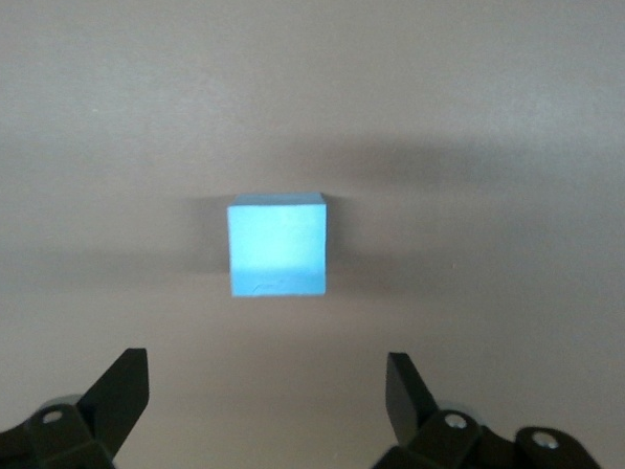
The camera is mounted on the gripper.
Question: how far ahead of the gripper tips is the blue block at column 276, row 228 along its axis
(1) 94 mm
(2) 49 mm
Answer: (1) 94 mm

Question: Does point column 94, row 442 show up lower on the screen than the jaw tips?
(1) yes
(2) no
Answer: (1) yes

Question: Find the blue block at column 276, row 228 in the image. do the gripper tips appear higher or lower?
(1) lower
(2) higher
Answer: (1) lower

